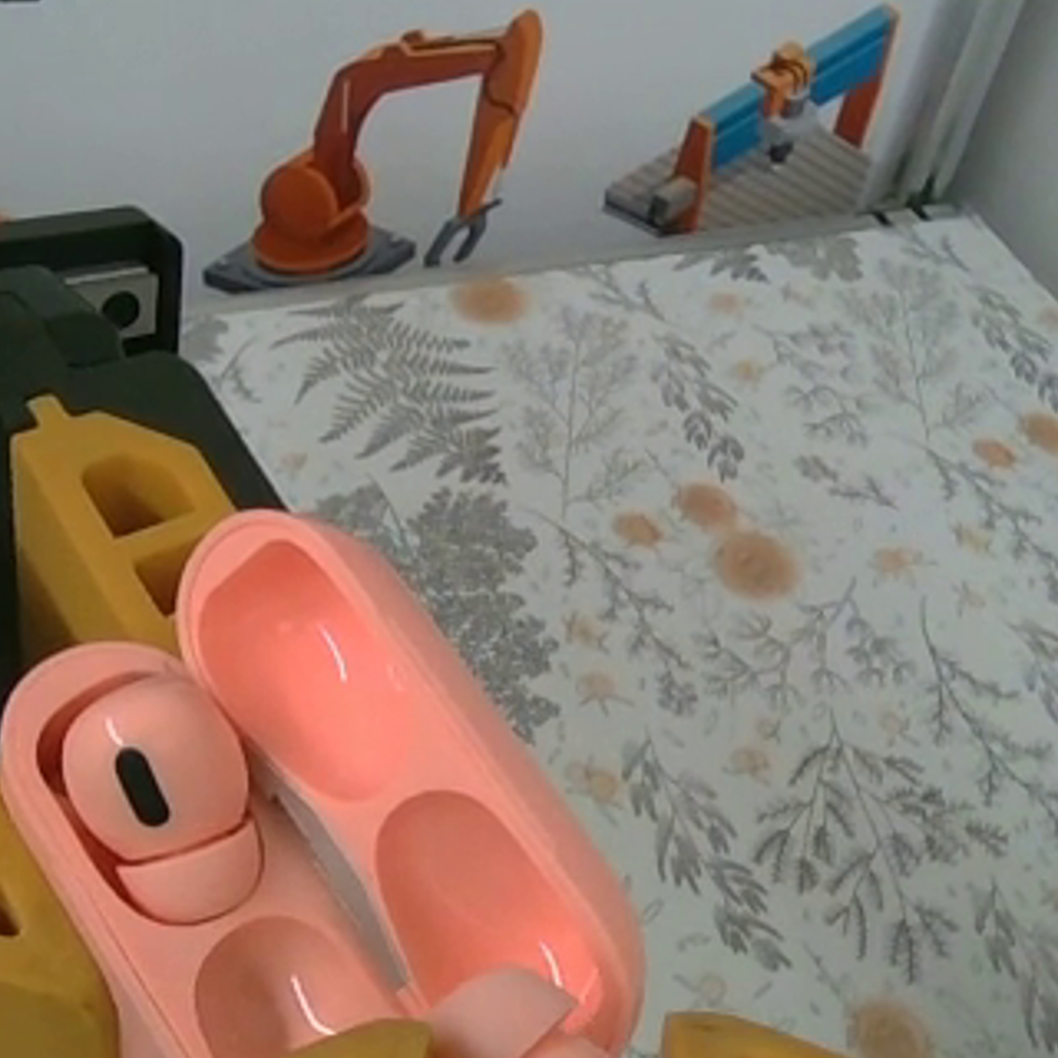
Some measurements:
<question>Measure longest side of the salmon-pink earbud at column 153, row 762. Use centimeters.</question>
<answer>2.2 centimetres</answer>
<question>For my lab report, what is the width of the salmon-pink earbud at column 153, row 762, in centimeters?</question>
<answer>1.4 centimetres</answer>
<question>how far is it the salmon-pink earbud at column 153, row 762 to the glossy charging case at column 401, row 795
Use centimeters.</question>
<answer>2.1 centimetres</answer>
